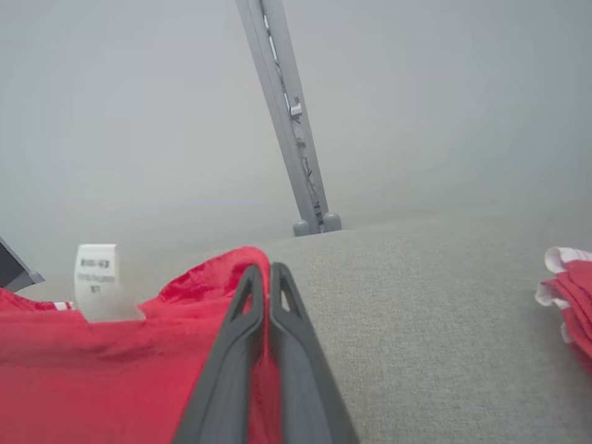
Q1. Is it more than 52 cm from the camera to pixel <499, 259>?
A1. No

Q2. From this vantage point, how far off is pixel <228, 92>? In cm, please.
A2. 61.1 cm

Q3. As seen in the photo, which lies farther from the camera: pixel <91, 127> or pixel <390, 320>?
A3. Pixel <91, 127>

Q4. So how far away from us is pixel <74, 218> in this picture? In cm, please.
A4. 82.1 cm

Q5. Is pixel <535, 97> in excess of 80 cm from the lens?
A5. No

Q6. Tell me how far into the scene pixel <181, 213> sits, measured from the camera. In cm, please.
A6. 77.1 cm

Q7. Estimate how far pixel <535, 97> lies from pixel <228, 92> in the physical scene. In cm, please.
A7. 54.7 cm

